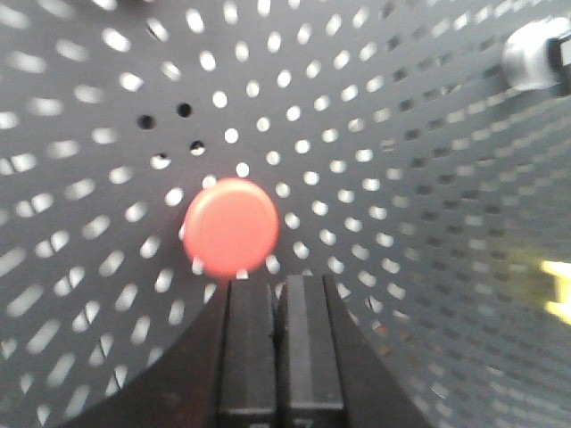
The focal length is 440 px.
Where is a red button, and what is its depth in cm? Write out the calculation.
Position in the image: (230, 220)
Edges: (200, 260), (264, 191)
Size in the image = √((264 - 200)² + (260 - 191)²) = 94 px
Actual size ≈ 3.9 cm
Distance = focal length × actual size / size in the image = 440 × 3.9 / 94 = 18.3 cm
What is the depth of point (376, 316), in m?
0.24
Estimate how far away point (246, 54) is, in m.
0.18
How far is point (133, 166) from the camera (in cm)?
17.0
